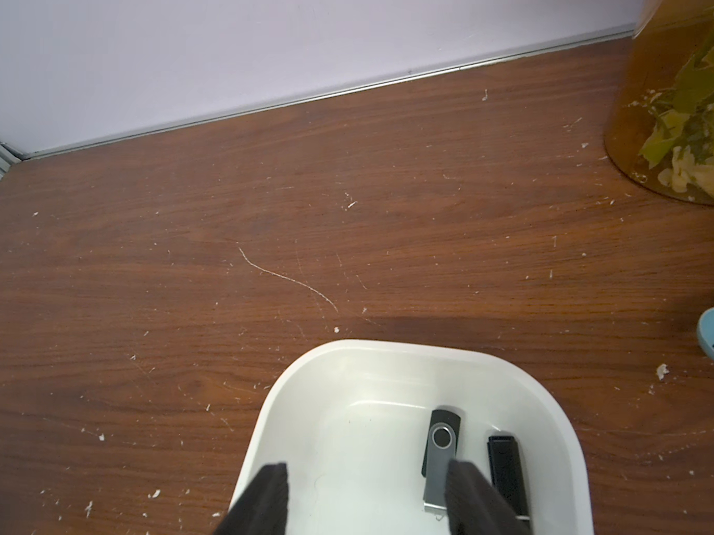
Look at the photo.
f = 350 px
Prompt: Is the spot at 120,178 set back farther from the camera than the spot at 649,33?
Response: yes

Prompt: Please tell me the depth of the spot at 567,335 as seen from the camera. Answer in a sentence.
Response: It's 9.8 inches away.

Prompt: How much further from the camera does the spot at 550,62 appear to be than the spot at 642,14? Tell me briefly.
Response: Close to 6.7 inches.

